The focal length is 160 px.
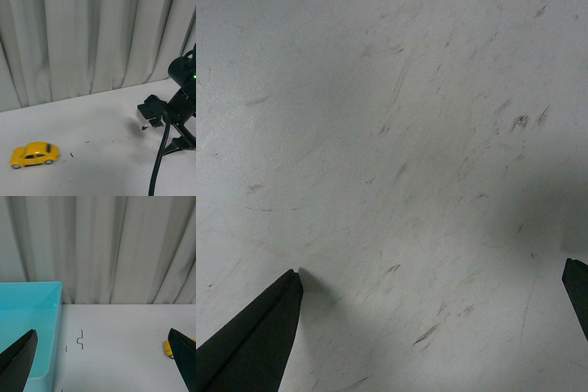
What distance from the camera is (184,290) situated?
0.583m

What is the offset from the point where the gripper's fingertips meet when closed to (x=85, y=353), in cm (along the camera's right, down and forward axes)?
(-3.2, 12.5, 30.0)

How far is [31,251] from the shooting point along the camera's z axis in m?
0.463

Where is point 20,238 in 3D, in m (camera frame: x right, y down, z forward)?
(-0.216, -0.156, 0.443)

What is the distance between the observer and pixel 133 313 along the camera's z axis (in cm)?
55.3

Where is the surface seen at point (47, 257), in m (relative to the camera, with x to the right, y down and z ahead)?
(-0.146, -0.108, 0.468)

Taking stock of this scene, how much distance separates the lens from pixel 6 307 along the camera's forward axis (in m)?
0.510

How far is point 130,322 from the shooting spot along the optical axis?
51.2cm

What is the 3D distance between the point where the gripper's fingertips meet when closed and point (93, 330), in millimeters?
380

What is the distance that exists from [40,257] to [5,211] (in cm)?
14.1

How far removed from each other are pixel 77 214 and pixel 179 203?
0.871ft

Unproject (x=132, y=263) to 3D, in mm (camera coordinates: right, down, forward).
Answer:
(104, -91, 499)

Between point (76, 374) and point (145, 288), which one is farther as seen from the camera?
point (145, 288)

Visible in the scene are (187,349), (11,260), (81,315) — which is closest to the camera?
(187,349)

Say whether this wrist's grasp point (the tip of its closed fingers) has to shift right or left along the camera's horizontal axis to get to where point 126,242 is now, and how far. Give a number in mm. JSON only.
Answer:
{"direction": "right", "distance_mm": 77}

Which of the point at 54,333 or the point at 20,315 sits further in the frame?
the point at 20,315

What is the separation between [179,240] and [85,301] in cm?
34.6

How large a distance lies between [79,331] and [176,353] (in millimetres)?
387

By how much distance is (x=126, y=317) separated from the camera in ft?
1.750

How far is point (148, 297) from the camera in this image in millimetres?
593

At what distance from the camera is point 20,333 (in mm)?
436

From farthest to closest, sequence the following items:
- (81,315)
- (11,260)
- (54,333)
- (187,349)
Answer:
(81,315), (11,260), (54,333), (187,349)

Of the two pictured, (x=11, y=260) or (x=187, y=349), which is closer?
(x=187, y=349)

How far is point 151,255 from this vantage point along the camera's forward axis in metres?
0.490

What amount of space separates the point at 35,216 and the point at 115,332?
381mm

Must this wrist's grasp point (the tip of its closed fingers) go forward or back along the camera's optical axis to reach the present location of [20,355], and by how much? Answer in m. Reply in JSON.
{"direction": "back", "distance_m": 0.026}

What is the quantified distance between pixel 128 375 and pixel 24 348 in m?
0.339
